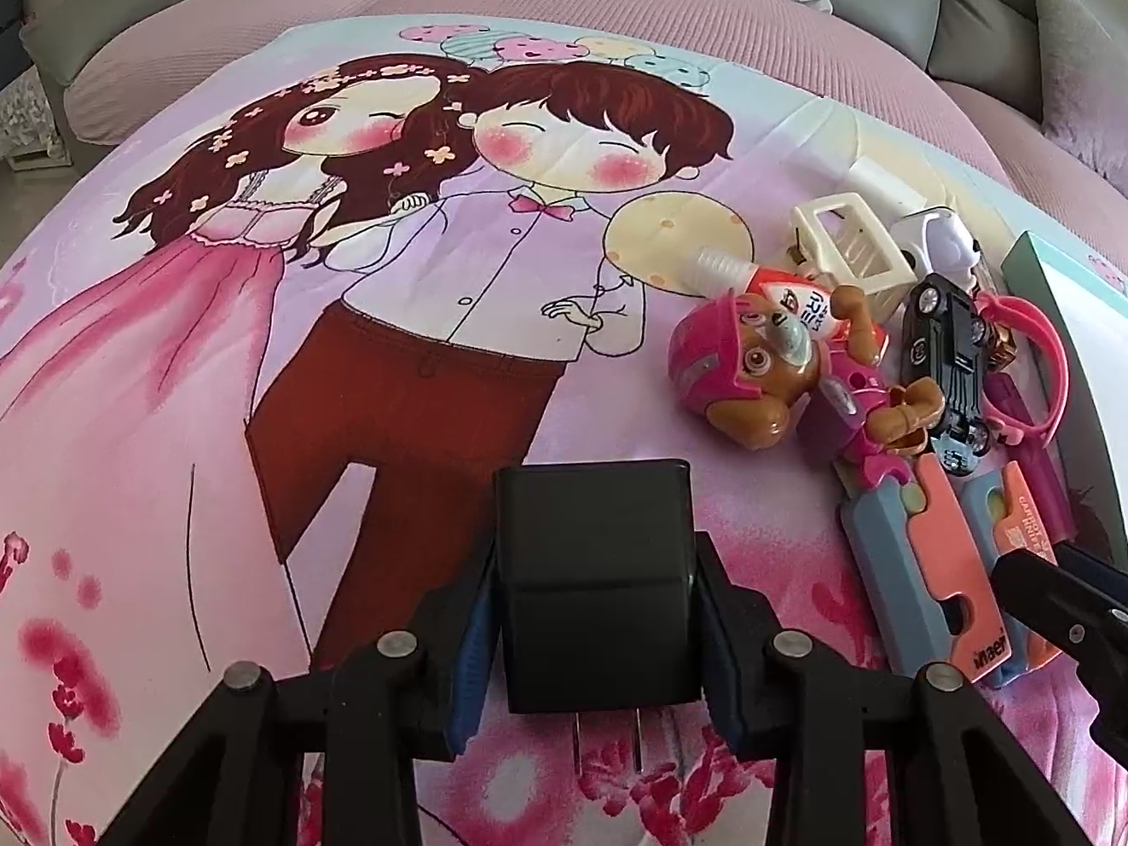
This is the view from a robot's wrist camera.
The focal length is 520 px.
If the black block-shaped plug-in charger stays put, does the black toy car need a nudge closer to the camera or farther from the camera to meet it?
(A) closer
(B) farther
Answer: (A) closer
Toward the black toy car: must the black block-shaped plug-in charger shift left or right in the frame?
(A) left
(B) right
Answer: (B) right
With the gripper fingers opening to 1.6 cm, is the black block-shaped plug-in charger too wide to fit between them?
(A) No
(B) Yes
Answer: (B) Yes
